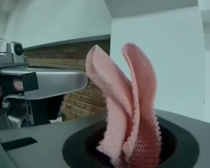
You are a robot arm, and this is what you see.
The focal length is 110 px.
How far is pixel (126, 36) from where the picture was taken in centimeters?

Looks like 44.6 cm.

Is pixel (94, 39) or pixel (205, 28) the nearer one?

Pixel (205, 28) is closer to the camera.

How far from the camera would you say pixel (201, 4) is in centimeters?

24.0 cm.

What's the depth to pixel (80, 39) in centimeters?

Approximately 77.7 cm.

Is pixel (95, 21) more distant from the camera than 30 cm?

Yes

